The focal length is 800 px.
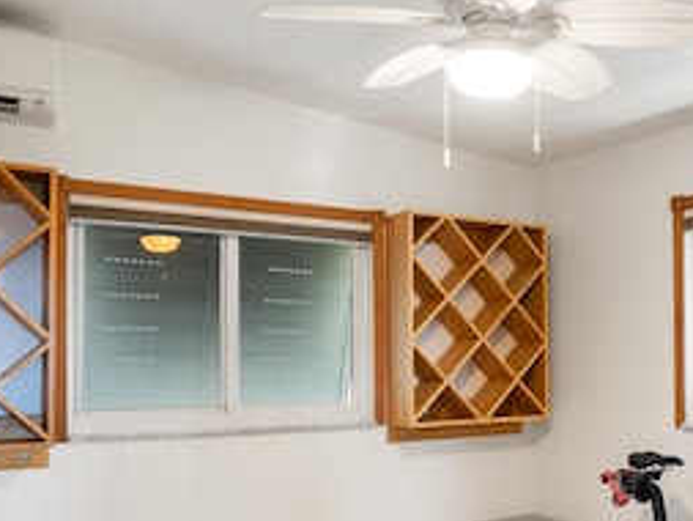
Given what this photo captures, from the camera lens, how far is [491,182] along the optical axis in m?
4.34

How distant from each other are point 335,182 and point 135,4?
1.19 m

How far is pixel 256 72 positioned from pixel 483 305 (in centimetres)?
150

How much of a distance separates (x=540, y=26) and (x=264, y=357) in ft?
7.59

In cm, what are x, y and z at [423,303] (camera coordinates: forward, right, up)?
(391, 38, -21)

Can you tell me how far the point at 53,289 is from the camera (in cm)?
330

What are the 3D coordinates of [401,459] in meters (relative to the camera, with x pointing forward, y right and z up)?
(3.91, 0.27, -0.97)

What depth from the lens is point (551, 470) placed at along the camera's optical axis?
13.4 ft

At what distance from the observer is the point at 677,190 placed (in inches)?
136

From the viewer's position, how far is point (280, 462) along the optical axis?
369 cm

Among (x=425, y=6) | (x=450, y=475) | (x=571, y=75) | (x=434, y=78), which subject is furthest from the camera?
(x=450, y=475)

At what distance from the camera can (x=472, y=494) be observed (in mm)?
4036

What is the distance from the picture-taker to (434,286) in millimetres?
3870

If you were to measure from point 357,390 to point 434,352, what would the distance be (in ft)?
1.38

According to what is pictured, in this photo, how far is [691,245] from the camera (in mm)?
3408

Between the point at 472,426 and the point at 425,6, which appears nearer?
the point at 425,6

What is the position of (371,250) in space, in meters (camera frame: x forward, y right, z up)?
(4.02, 0.14, 0.04)

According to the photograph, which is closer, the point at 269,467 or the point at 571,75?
the point at 571,75

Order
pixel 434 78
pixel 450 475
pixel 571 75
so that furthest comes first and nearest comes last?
pixel 450 475, pixel 434 78, pixel 571 75

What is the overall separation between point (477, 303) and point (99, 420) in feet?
5.81

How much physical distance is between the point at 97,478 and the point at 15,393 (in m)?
0.44

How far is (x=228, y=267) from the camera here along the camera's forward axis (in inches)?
150

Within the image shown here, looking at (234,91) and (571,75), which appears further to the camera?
(234,91)
